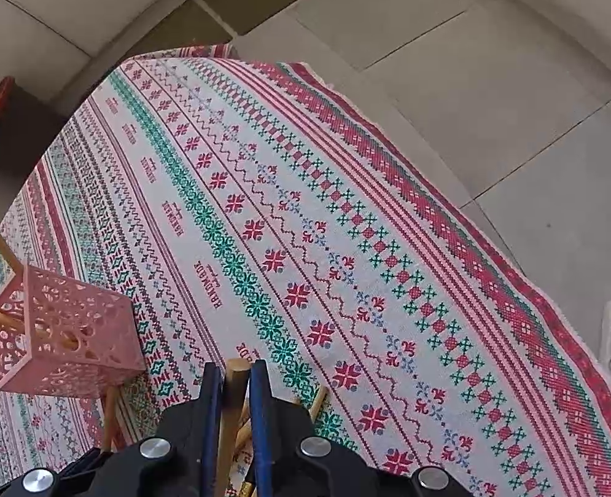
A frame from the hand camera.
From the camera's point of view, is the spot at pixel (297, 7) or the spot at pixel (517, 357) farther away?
spot at pixel (297, 7)
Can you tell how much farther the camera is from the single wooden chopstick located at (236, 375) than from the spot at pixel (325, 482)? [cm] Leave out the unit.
4.5
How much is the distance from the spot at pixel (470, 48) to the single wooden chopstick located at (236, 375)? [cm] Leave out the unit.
63.5
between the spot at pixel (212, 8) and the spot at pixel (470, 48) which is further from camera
spot at pixel (212, 8)
